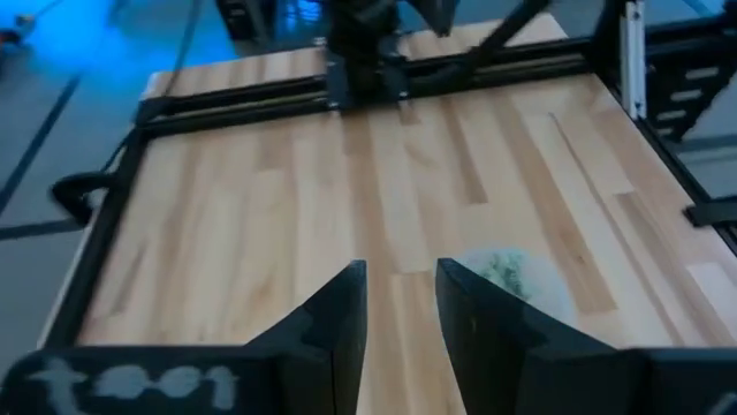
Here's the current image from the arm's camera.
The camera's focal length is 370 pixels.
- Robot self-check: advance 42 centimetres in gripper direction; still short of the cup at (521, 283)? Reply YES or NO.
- NO
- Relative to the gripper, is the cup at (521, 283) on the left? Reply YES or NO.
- NO
